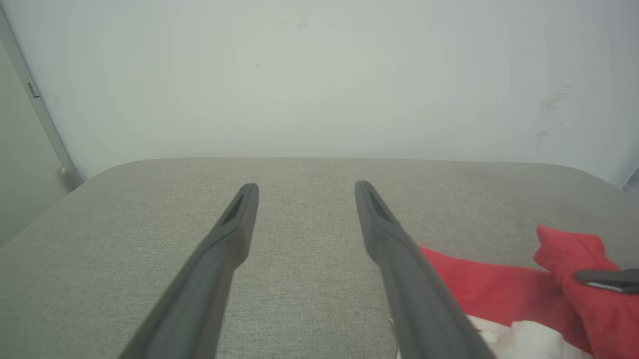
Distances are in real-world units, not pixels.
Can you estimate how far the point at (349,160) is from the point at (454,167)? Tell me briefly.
My estimate is 22.1 cm.
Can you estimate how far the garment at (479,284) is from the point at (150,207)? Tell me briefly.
My estimate is 43.0 cm.
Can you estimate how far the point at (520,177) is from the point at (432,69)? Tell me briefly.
My estimate is 33.3 cm.
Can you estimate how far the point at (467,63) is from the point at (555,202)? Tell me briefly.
My estimate is 40.3 cm.
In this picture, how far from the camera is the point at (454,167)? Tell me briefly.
About 51.3 cm.
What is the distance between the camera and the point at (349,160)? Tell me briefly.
About 52.0 cm.
